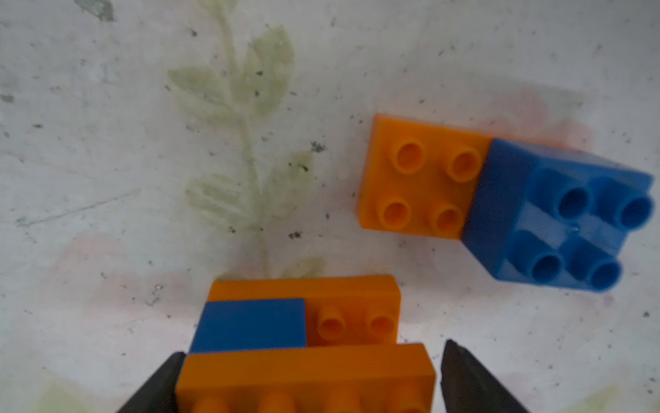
Query: Please give distance of the surface at (296, 119) from the surface at (116, 26). (in mm) Just the number.
Result: 53
Query: Depth estimate for the surface at (1, 371), please. (in mm) Just the number.
Result: 119
Query: Do you think the surface at (178, 333) or the surface at (319, 397) is closer to the camera?
Result: surface at (319, 397)
